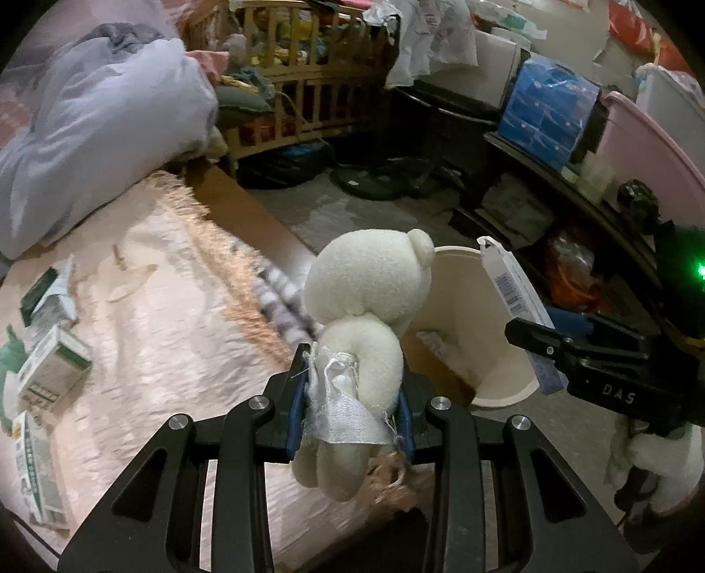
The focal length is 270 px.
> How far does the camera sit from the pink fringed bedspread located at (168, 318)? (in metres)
0.194 meters.
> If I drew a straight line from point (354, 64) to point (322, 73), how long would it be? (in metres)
0.166 meters.
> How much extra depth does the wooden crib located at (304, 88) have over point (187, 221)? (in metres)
0.583 meters.
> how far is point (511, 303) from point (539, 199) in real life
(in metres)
0.892 meters.
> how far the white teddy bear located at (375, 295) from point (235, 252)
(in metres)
0.169 meters.
